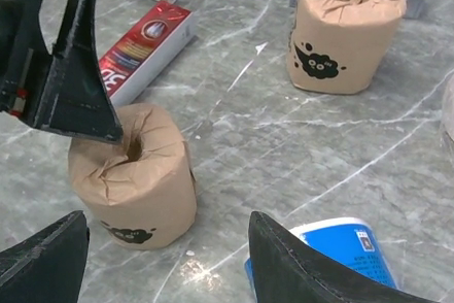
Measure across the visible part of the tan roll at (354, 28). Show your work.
True size ≈ 9.9 cm
Endpoints: (296, 17), (392, 36)
Size in the image = √((392 − 296)² + (36 − 17)²) = 98 px
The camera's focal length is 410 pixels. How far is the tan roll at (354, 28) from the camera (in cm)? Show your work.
Distance = focal length × true size / size in the image = 410 × 9.9 / 98 = 41.4 cm
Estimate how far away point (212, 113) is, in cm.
50.1
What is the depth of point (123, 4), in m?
0.620
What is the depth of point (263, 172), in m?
0.454
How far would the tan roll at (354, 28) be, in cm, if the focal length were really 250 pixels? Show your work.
Distance = focal length × true size / size in the image = 250 × 9.9 / 98 = 25.3 cm
